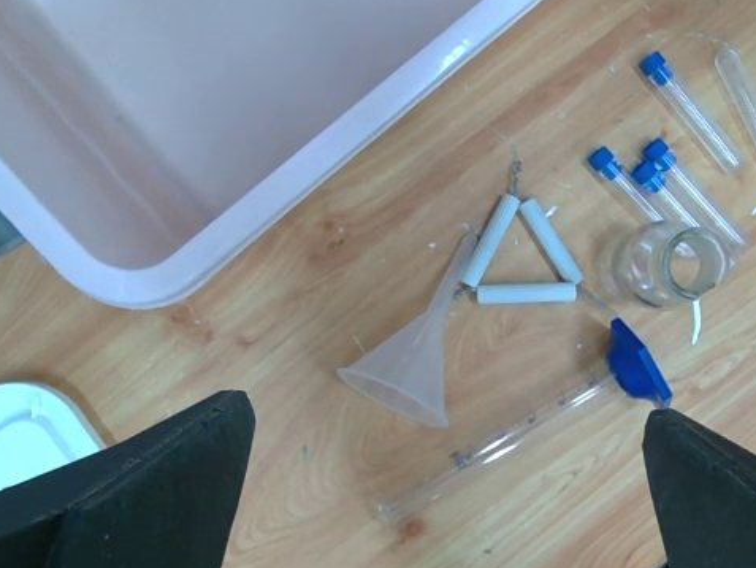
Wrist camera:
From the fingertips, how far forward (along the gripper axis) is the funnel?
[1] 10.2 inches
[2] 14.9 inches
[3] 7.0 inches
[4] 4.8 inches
4

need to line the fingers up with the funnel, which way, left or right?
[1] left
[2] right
1

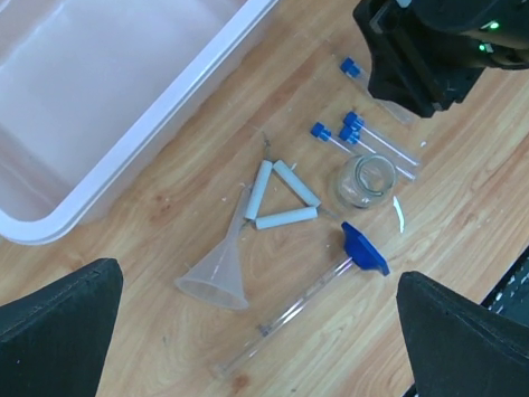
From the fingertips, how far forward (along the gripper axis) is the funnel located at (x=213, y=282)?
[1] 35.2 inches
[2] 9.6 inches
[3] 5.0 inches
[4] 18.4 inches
3

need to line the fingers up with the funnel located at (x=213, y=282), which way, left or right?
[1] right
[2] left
2

